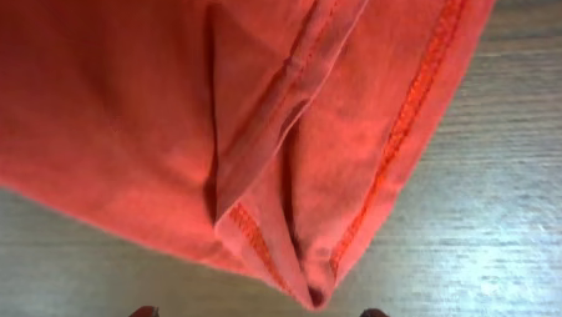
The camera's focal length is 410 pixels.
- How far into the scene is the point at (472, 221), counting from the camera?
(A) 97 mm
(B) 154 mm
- B
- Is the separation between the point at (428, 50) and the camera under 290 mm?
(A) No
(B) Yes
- B
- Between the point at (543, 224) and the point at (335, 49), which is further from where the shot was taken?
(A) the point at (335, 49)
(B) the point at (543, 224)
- B
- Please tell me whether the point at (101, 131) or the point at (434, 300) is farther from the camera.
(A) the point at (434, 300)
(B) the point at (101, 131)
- A
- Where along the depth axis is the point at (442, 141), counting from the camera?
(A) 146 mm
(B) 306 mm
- A
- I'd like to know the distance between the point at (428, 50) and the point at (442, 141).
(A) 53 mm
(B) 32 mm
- B
